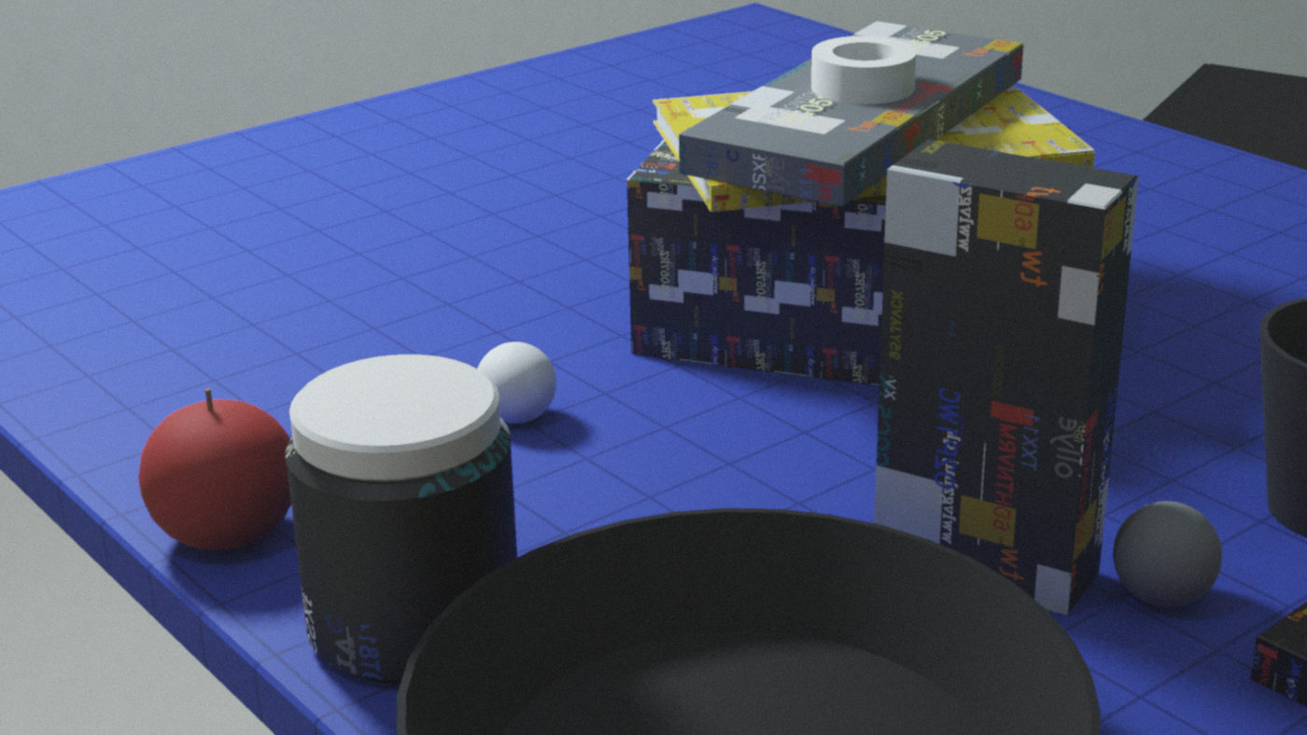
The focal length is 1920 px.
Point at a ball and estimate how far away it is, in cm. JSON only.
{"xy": [1167, 554], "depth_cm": 75.6}
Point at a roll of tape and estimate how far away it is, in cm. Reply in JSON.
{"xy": [864, 70], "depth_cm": 93.9}
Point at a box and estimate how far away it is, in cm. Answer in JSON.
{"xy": [1003, 359], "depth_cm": 74.4}
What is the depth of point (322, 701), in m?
0.734
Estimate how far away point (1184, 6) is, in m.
3.779
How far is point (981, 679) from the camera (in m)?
0.713
